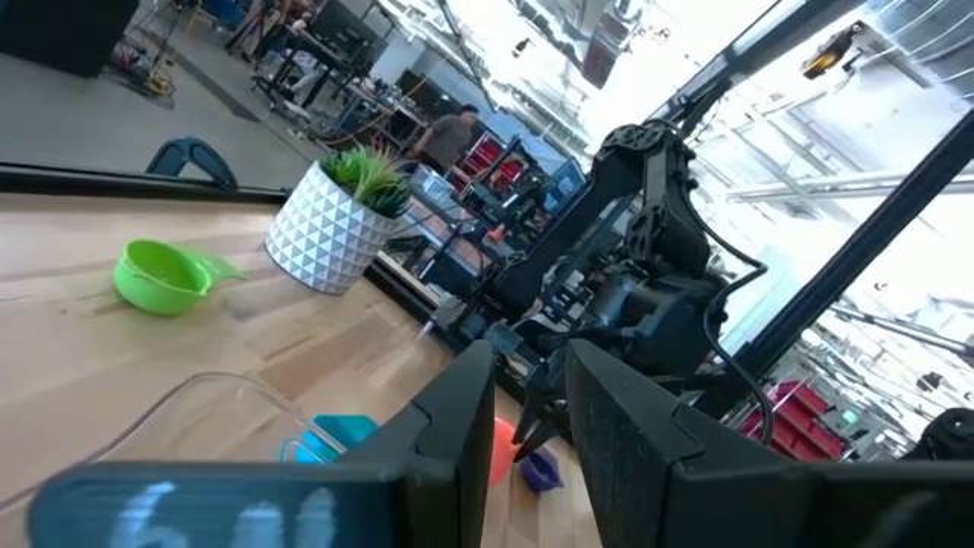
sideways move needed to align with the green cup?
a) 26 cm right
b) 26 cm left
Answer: b
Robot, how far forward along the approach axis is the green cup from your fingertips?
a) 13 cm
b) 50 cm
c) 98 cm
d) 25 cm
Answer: d
